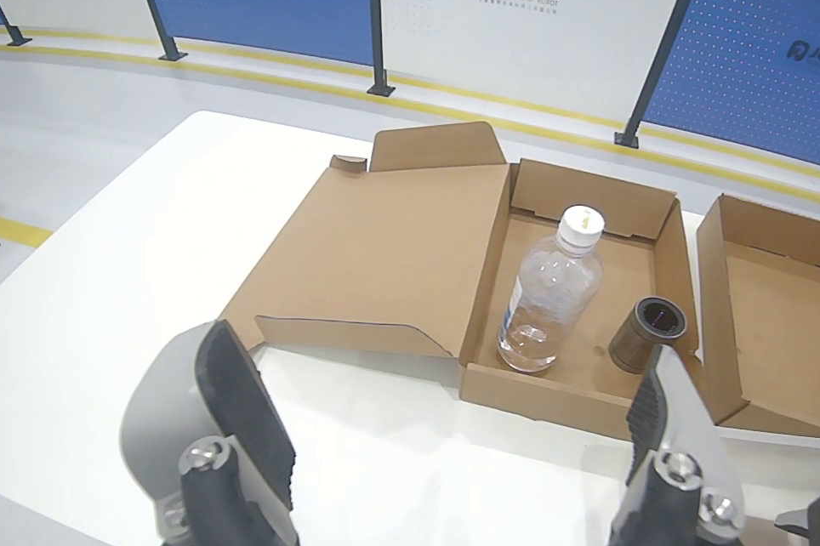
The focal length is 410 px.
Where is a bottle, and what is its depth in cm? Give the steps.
Pixel: (558, 281)
Edge pixels: (520, 268), (584, 308)
Size in pixels = √((584 − 520)² + (308 − 268)²) = 75 px
Actual size ≈ 6.2 cm
Distance from the camera = focal length × actual size ÷ size in pixels = 410 × 6.2 ÷ 75 = 33.9 cm
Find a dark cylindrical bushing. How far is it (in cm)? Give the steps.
Pixel: (656, 322)
Edge pixels: (615, 364), (674, 305)
Size in pixels = √((674 − 615)² + (364 − 305)²) = 83 px
Actual size ≈ 8.2 cm
Distance from the camera = focal length × actual size ÷ size in pixels = 410 × 8.2 ÷ 83 = 40.5 cm
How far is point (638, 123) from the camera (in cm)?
214.1
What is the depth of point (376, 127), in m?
2.139
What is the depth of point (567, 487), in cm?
36.1
